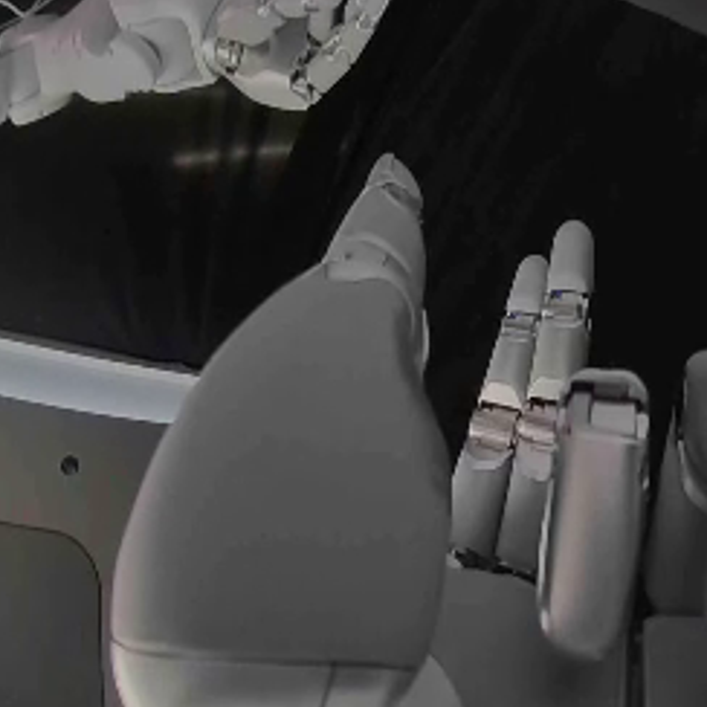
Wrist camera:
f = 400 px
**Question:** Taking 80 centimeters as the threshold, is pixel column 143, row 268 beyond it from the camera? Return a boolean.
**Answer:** True

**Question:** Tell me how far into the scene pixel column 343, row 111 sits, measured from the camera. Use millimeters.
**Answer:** Looks like 1322 millimeters.

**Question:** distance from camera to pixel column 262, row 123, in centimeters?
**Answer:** 124.7 centimeters.

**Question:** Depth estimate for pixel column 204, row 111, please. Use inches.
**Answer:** It's roughly 45.3 inches from the lens.

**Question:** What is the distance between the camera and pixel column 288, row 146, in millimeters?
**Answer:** 1329 millimeters from the camera.

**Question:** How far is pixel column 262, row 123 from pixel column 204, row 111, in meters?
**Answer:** Straight line: 0.202 meters.

